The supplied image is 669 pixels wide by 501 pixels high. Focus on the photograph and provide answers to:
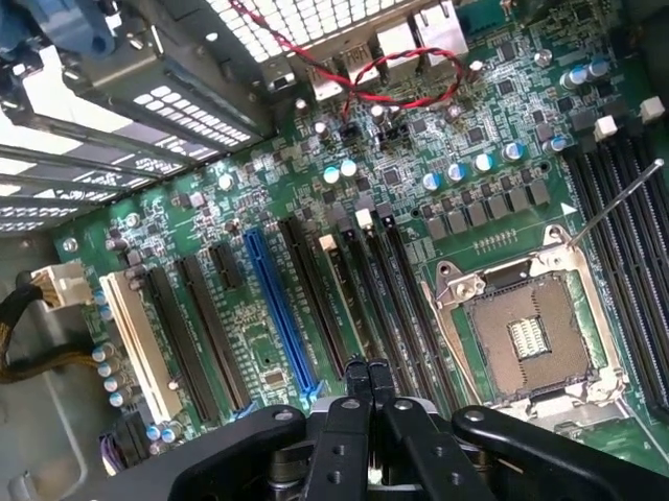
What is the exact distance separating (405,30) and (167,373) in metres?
0.212

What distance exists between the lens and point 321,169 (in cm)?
21.5

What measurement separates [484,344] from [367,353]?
6.0 centimetres

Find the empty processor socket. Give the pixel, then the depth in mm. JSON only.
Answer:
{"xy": [527, 339], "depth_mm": 209}

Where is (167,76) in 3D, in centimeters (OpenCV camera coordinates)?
(-4.8, -5.2, 11.9)

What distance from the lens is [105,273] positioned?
23.4 cm

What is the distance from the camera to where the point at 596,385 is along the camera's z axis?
20.5 centimetres

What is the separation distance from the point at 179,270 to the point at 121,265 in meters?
0.040

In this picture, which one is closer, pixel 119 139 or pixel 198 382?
pixel 119 139

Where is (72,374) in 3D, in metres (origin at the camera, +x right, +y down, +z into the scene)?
(-0.144, 0.066, 0.224)

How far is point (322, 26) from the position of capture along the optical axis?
0.166m

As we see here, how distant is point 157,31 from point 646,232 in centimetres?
21.9

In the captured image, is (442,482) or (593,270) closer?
(442,482)

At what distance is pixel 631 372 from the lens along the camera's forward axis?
205 millimetres

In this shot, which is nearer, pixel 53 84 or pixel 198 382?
pixel 53 84

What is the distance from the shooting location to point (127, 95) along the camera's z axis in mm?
120

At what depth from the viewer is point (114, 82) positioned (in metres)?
0.112

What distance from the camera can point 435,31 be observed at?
0.571 feet
